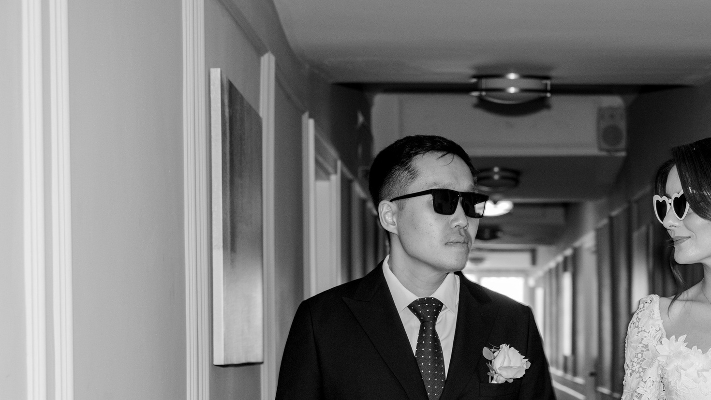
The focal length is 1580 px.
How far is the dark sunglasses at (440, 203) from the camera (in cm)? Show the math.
Opposite edges: (389, 199), (485, 209)
Real size ≈ 17.4 cm
Apparent size = √((485 − 389)² + (209 − 199)²) = 97 px
Depth = focal length × real size / apparent size = 1580 × 17.4 / 97 = 283.4 cm
